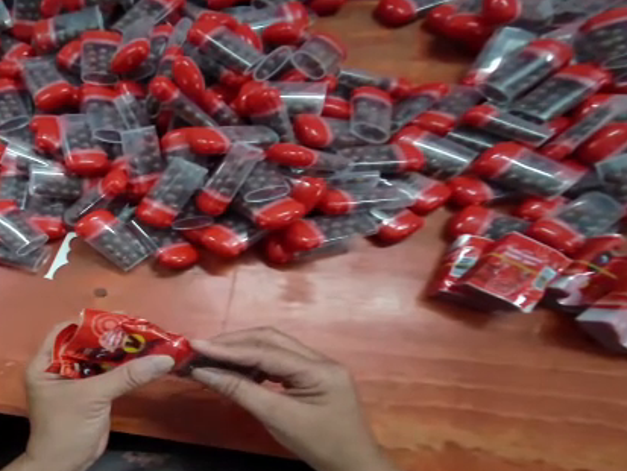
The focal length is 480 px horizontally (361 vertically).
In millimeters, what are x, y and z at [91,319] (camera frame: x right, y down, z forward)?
(-116, 56, 247)

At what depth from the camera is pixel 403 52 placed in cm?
61.3

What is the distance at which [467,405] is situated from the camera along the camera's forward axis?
0.421 m

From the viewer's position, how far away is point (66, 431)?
8.78 inches

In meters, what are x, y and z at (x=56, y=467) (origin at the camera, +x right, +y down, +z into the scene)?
(-0.132, 0.170, 0.217)

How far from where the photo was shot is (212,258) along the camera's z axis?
428mm

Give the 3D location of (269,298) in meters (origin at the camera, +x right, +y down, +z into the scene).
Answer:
(-0.031, 0.066, 0.425)

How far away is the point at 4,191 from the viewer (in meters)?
0.410

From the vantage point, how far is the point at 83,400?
9.10 inches

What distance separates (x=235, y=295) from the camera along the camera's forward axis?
1.375 ft

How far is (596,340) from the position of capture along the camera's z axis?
0.478 metres

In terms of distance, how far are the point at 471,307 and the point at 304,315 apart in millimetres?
127

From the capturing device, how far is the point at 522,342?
46.1 cm
